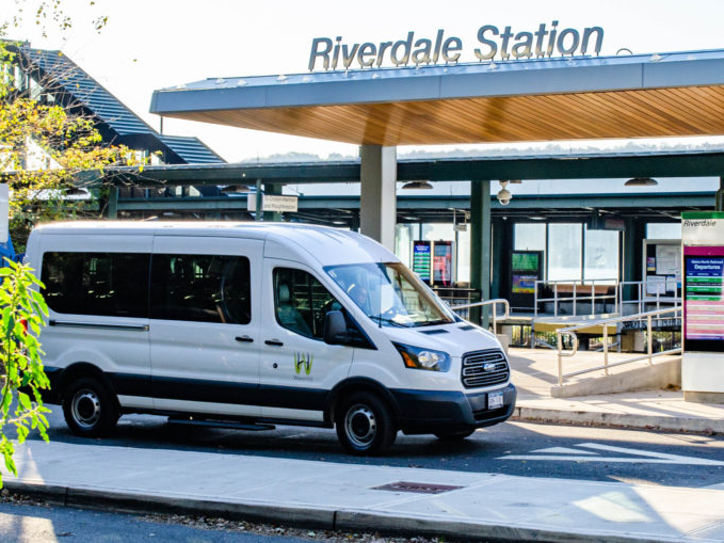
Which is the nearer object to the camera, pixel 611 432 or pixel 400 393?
pixel 400 393

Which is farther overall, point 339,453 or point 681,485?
point 339,453

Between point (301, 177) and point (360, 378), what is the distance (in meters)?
13.4

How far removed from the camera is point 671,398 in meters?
14.9

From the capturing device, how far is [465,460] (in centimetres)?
1037

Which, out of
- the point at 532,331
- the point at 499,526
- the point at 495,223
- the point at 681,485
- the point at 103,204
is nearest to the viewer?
the point at 499,526

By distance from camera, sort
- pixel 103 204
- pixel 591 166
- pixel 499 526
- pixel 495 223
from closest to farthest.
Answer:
1. pixel 499 526
2. pixel 591 166
3. pixel 103 204
4. pixel 495 223

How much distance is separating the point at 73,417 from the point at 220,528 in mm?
4868

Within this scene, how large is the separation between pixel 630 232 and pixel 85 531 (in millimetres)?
30520

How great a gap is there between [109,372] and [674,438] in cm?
625

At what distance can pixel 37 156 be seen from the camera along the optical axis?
72.6 ft

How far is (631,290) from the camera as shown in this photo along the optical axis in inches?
1393

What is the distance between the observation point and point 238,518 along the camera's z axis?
25.5 ft

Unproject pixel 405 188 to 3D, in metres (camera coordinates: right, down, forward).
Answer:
(1.17, -2.23, 29.05)

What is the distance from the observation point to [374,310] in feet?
35.4

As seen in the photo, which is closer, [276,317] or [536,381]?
[276,317]

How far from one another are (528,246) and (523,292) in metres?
2.06

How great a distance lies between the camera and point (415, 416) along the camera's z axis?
10.4m

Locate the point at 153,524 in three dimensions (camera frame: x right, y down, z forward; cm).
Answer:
(-149, 180, 772)

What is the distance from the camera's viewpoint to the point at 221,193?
35.5 metres

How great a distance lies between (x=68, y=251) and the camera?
12.2 meters

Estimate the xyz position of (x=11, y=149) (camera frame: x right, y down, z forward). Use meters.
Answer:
(-6.81, -2.36, 21.09)

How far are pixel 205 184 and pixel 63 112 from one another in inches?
221
